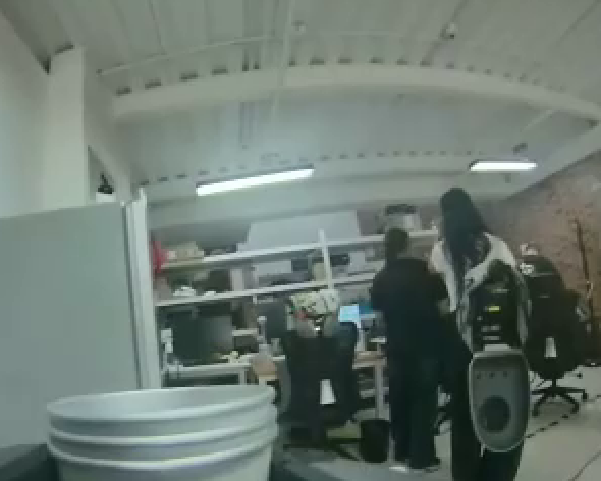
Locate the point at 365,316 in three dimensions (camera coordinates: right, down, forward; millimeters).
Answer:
(660, 724, 3167)

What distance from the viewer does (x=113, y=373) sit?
0.590 m

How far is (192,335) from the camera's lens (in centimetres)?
273.6

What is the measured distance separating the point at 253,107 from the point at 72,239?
93.20 inches

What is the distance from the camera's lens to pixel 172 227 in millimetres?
3818

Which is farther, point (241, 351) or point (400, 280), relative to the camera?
point (241, 351)

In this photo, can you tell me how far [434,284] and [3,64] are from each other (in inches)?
102.08

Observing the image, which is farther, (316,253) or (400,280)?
(316,253)

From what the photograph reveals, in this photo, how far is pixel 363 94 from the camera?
2927mm

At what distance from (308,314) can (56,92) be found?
199.9cm

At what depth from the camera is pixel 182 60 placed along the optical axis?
1957 millimetres

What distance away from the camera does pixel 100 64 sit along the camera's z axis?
1671 millimetres

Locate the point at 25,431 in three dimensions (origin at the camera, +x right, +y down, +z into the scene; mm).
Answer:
(-630, 466, 447)

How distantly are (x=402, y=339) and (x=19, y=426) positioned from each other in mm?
2077

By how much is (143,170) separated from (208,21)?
1.895 meters

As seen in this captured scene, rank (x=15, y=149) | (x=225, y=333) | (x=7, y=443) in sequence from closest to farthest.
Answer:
(x=7, y=443)
(x=15, y=149)
(x=225, y=333)

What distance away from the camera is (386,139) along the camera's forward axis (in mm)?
3816

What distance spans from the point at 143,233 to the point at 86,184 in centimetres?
88.1

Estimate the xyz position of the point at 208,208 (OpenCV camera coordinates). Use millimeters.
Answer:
(-1142, -431, 3928)

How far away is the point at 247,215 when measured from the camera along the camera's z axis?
159.52 inches

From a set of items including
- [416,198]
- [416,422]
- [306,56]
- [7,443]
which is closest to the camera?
[7,443]

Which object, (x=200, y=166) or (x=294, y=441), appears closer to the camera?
(x=294, y=441)

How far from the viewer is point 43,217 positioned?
0.621 meters
